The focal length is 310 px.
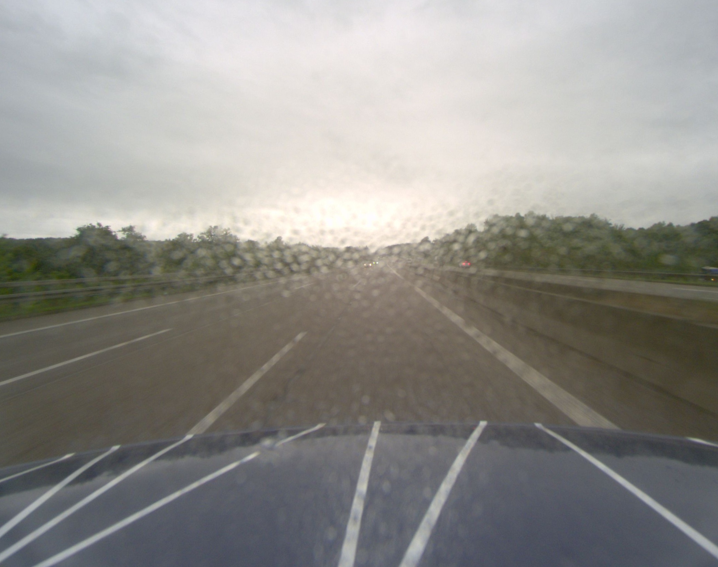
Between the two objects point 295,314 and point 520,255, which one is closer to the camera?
point 295,314

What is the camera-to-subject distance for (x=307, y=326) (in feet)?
27.9

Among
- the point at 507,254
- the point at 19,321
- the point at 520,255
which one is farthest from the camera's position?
the point at 507,254

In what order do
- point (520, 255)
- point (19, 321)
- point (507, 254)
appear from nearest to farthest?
point (19, 321)
point (520, 255)
point (507, 254)

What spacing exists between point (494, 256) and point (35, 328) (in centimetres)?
7231

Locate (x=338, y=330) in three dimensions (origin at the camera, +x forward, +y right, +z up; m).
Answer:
(7.74, -0.49, -1.14)

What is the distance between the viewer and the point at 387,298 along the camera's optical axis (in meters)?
13.6

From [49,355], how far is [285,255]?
5565cm

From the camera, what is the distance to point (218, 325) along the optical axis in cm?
930

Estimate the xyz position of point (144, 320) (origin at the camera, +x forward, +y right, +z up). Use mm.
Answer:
(10506, -6784, -1165)

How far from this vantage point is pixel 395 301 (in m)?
12.2

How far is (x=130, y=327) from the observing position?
31.3ft

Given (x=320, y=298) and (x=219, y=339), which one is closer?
(x=219, y=339)

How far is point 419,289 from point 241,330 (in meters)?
10.4

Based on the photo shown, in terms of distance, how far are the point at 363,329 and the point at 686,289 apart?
20.8 metres

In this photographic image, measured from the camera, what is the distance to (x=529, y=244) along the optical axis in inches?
2713

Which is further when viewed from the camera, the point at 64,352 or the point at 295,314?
the point at 295,314

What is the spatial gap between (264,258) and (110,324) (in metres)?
47.6

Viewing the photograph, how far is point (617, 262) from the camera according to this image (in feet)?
219

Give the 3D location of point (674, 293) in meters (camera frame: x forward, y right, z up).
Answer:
(14.59, 15.60, -0.49)

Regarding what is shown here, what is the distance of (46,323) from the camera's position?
11.0 m

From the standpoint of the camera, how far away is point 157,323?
10024mm

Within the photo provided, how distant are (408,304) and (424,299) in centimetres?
155
